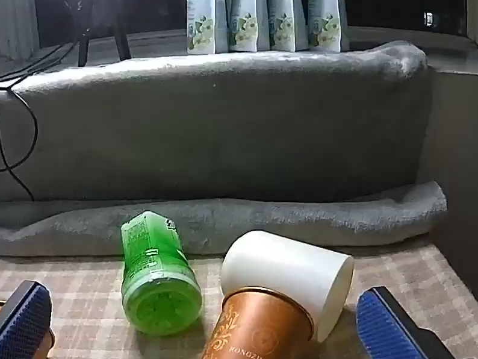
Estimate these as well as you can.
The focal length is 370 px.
If I poke the green canister at x=159, y=289 on its left side, will it slide toward the centre of the photo? Answer: yes
With pixel x increasing to the right, is the image centre's x minus the green canister at x=159, y=289's x-coordinate negative or positive? Answer: positive
